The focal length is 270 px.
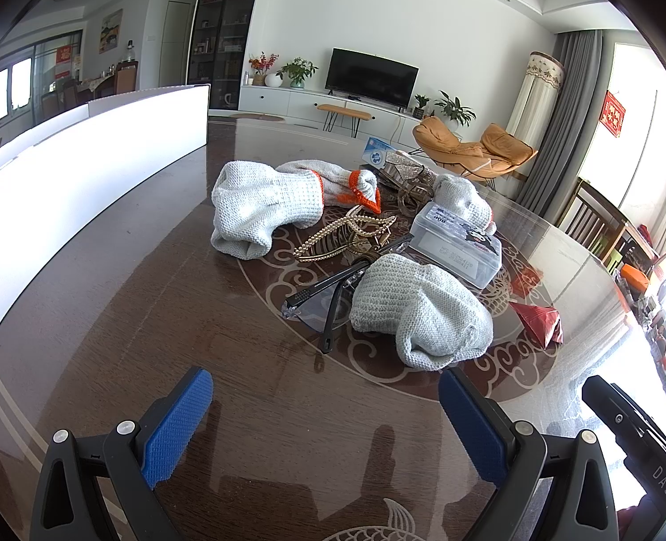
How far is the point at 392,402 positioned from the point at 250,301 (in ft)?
0.34

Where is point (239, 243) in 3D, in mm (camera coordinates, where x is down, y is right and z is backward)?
(-19, -65, -181)

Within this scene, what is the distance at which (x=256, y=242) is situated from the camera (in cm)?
16.7

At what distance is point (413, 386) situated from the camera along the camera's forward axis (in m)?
0.14

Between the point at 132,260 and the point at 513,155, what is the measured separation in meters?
2.23

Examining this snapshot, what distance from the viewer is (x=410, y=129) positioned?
2.36 metres

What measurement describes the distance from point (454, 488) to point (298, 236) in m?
0.21

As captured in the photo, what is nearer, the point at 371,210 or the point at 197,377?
the point at 197,377

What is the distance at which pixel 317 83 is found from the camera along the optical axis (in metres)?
2.42

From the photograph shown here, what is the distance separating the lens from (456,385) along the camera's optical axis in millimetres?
91

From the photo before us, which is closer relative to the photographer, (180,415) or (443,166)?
(180,415)

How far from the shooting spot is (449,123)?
230.5 cm

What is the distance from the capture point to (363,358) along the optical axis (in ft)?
0.49

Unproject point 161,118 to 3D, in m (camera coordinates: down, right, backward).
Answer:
(-0.185, -0.198, -0.238)

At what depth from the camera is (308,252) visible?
19.8 cm

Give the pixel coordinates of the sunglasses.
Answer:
(325,298)

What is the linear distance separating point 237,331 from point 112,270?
0.11 metres

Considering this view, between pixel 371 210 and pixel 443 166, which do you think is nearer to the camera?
pixel 371 210
